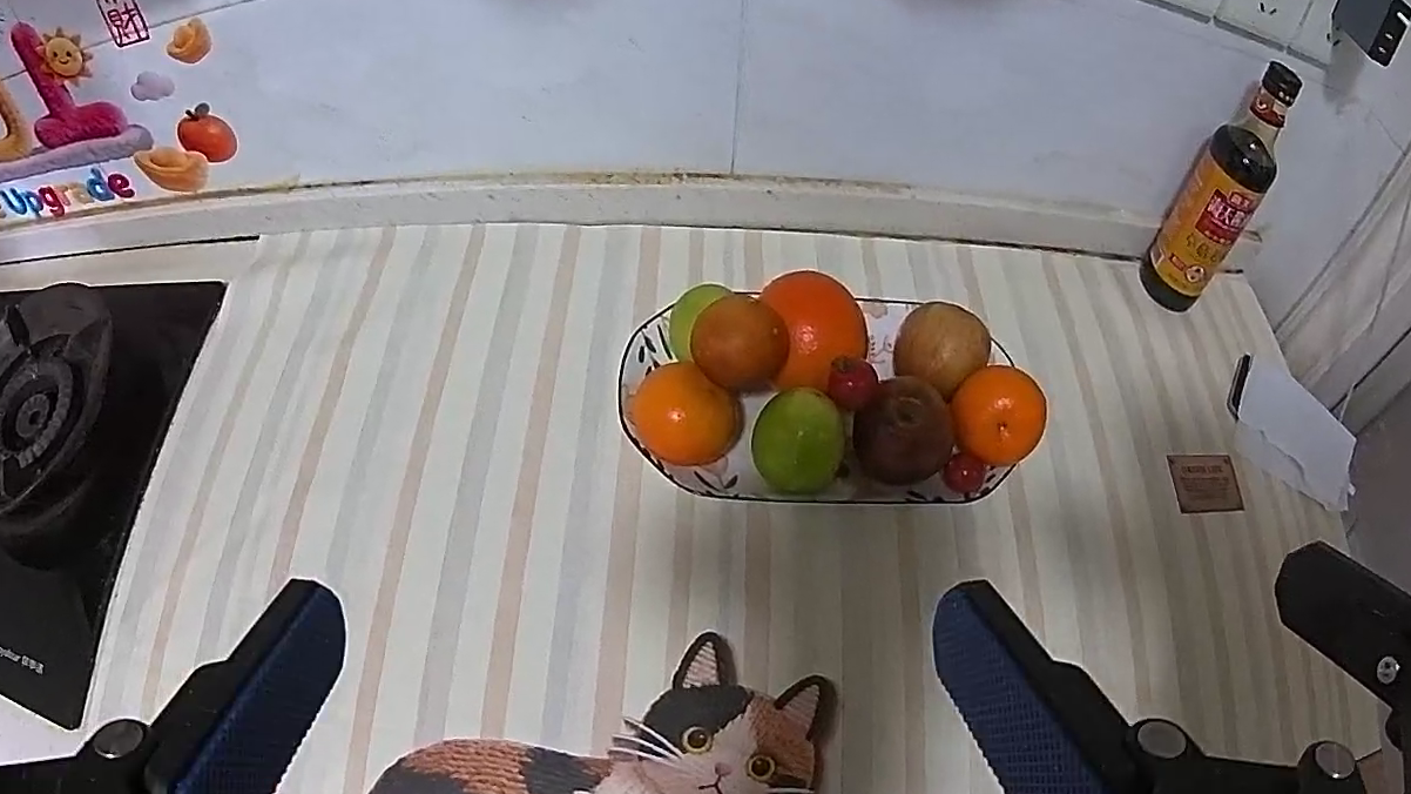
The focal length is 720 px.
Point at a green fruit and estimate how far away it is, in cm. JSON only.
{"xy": [798, 438], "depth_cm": 40.3}
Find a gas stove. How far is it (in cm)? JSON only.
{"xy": [22, 398], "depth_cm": 48.9}
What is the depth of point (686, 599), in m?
0.412
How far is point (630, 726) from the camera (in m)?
0.371
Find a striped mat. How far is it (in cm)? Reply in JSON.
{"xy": [443, 423], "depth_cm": 48.6}
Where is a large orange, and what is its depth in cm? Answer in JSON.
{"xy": [814, 313], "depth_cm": 43.2}
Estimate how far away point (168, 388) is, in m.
0.510
